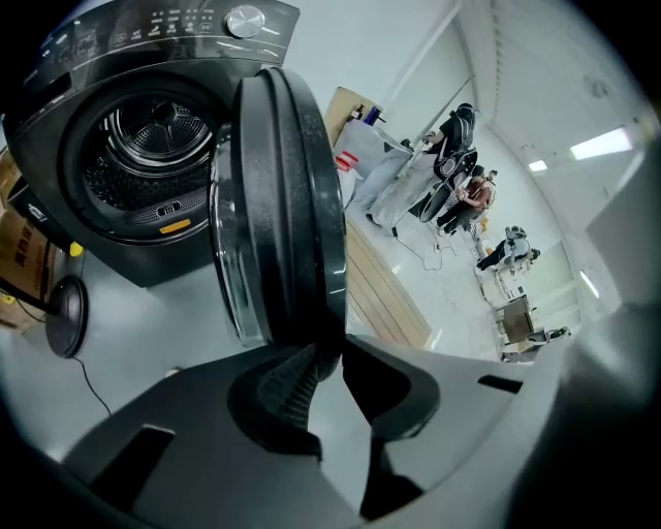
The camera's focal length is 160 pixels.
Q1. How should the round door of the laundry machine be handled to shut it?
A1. Push the door gently by its outer rim and swing it on its hinge until it meets the machine's opening.

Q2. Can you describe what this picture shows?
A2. A fisheye view from a gripper shows a dark front-loading laundry machine with its round door open, and several people working in a bright white room behind it.

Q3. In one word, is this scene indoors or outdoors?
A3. Indoors

Q4. How much distance separates the camera from the point at 365,119 (centimetres)? No need to be exact. Use a full sentence.
A4. From the viewpoint of this photo, the point at 365,119 is 108 centimetres away.

Q5. How far into the scene is the point at 387,163, counting from the camera (centimetres)? No need to be exact. Use a full sentence.
A5. In camera coordinates, the point at 387,163 has a depth of 113 centimetres.

Q6. Does the point at 345,169 or the point at 278,207 sit farther from the camera? Use a full sentence.
A6. Comparing the point at 345,169 with the point at 278,207, the object at greater depth is the point at 345,169.

